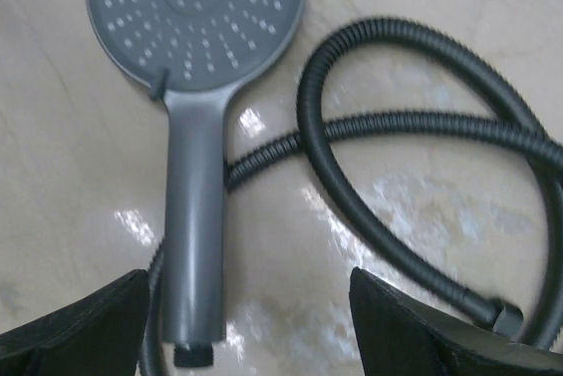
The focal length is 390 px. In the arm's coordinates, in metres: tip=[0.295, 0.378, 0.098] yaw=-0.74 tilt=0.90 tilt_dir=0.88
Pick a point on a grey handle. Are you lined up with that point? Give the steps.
Grey handle: at (194, 221)
Where the gripper would land if it went straight down: (258, 263)
Offset right in the image ≈ -0.030 m
Offset up in the image ≈ 0.023 m
Image right, in the arm's axes = (cos(yaw), sin(yaw)) = (cos(-0.74), sin(-0.74)) = (0.738, -0.674)
Image up, in the arm's axes = (-sin(yaw), cos(yaw)) = (0.674, 0.738)
Move = offset right × image right + offset up × image up = -0.030 × (0.738, -0.674) + 0.023 × (0.674, 0.738) = (-0.007, 0.037) m
Goal = tip + move = (0.295, 0.378) + (-0.007, 0.037) = (0.288, 0.415) m
Distance to move = √((-0.007)² + 0.037²) = 0.038 m
Lined up (within 0.02 m)? 0.038 ≥ 0.02, so no
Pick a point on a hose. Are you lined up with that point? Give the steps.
Hose: at (517, 132)
Where the gripper would land if it went straight down: (258, 263)
Offset right in the image ≈ 0.133 m
Offset up in the image ≈ 0.069 m
Image right, in the arm's axes = (cos(yaw), sin(yaw)) = (cos(-0.74), sin(-0.74)) = (0.738, -0.674)
Image up, in the arm's axes = (-sin(yaw), cos(yaw)) = (0.674, 0.738)
Move = offset right × image right + offset up × image up = 0.133 × (0.738, -0.674) + 0.069 × (0.674, 0.738) = (0.145, -0.039) m
Goal = tip + move = (0.295, 0.378) + (0.145, -0.039) = (0.440, 0.339) m
Distance to move = √(0.145² + (-0.039)²) = 0.150 m
Lined up (within 0.02 m)? 0.150 ≥ 0.02, so no
